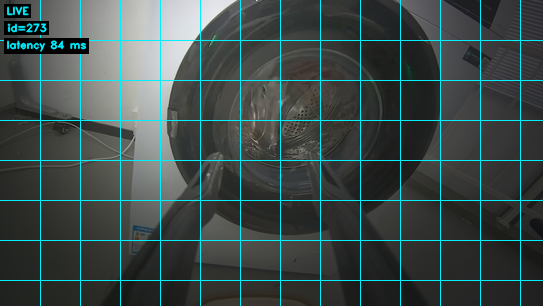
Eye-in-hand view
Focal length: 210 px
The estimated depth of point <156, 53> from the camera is 321 millimetres.
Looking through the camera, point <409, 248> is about 1064 millimetres away.
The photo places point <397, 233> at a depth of 1145 millimetres.
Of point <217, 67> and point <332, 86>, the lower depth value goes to point <217, 67>.
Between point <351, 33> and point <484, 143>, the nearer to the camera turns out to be point <351, 33>.
